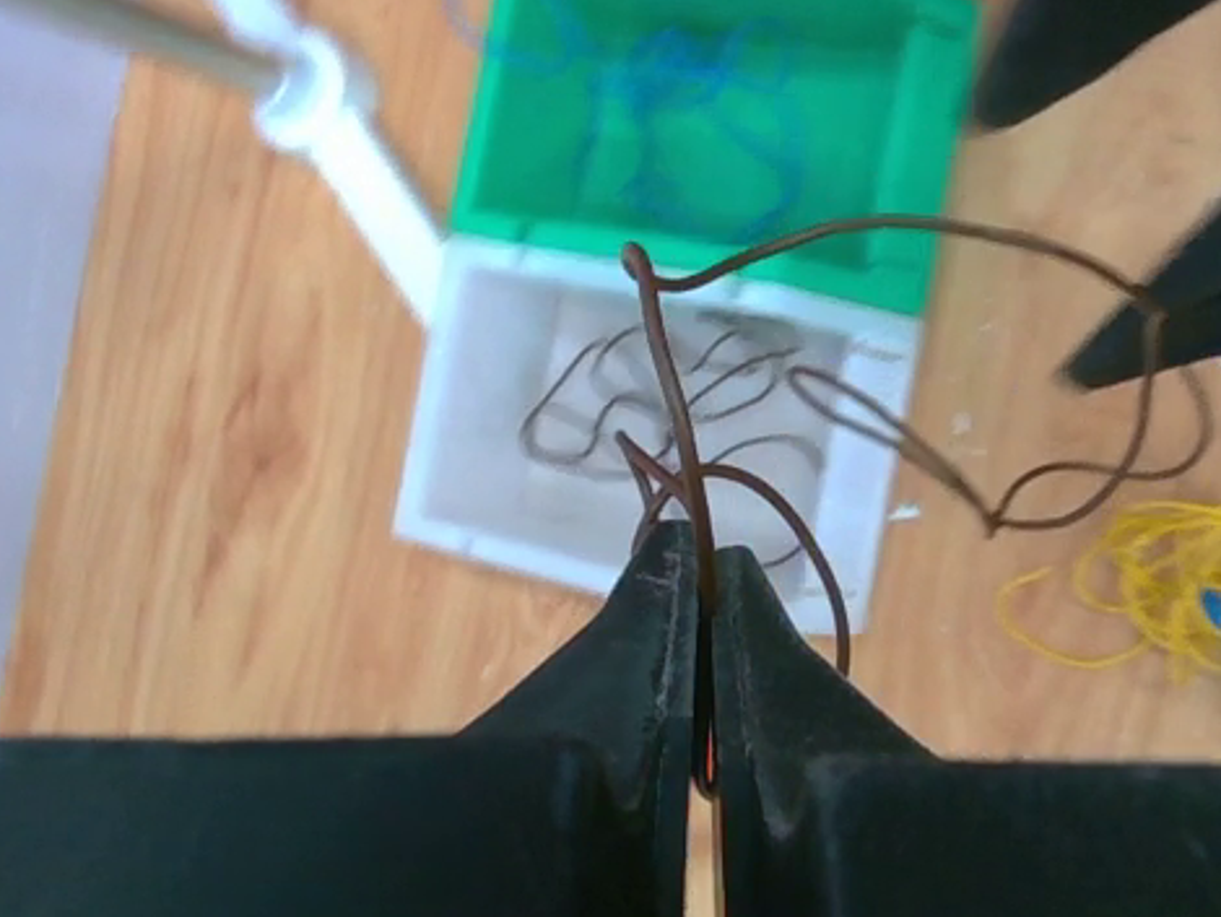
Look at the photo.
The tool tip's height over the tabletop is 30.8 cm.
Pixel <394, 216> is 2.0 cm above the tabletop.
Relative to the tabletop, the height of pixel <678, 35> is 2.0 cm.
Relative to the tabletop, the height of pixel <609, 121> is 0.0 cm.
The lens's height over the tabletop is 44.8 cm.
